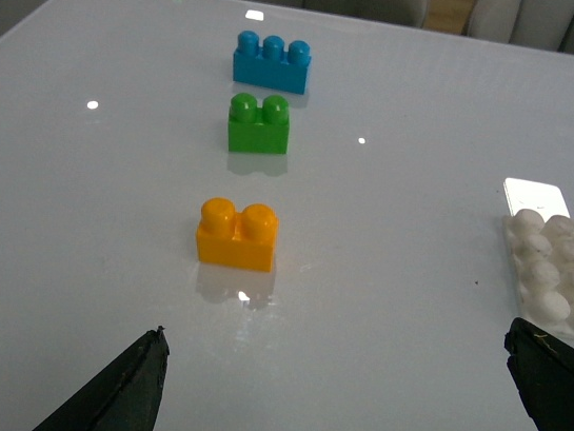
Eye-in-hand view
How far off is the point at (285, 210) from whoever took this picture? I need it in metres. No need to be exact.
0.42 m

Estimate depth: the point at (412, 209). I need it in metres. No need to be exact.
0.43 m

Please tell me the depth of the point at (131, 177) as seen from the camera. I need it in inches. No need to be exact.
17 in

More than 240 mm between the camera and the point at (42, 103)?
Yes

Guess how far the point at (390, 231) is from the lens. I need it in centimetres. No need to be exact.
41 cm

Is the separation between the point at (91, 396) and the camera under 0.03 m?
No

